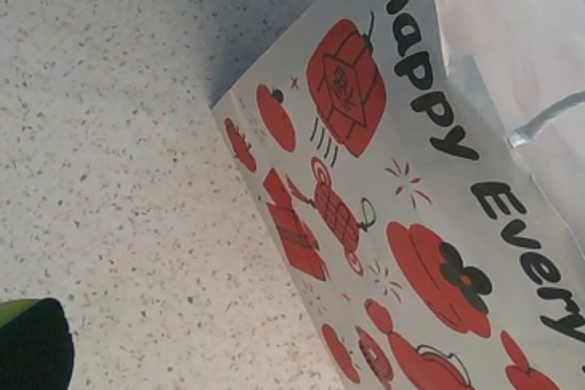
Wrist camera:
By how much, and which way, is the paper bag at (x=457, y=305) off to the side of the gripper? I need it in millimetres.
Relative to the jaws, the side-to-side position of the paper bag at (x=457, y=305) is 36 millimetres right.
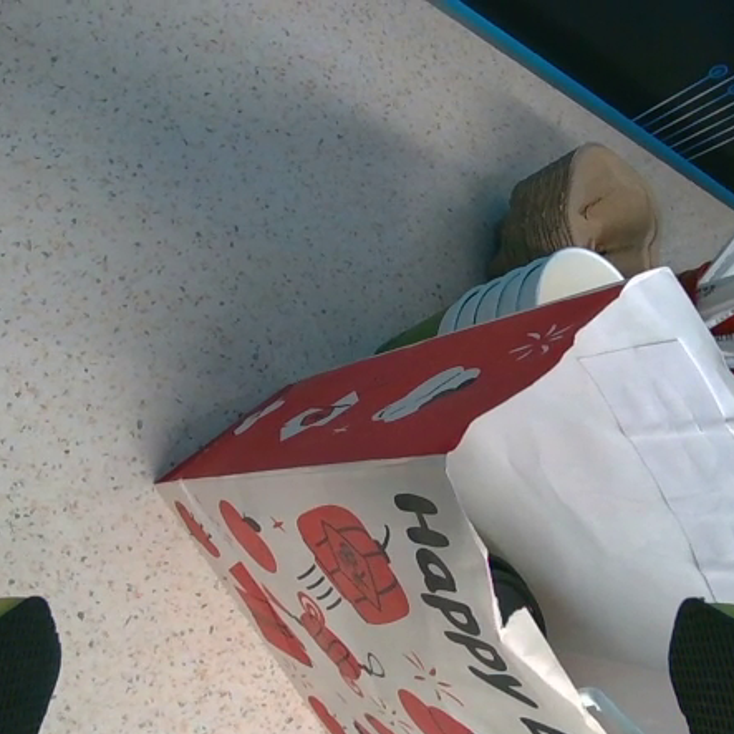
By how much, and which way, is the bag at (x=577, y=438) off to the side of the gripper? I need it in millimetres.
Relative to the jaws, the side-to-side position of the bag at (x=577, y=438) is 92 millimetres right.
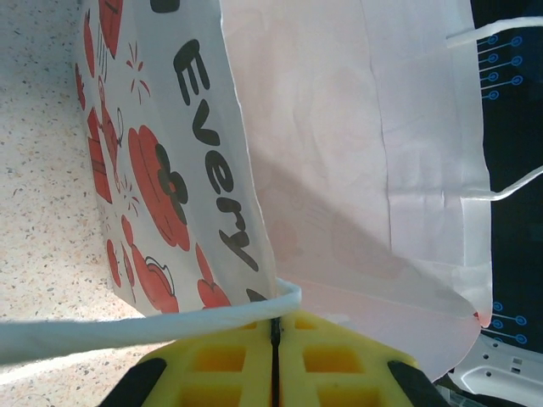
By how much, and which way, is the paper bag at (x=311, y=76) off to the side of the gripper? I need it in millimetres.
Relative to the jaws, the side-to-side position of the paper bag at (x=311, y=76) is 23 millimetres right.
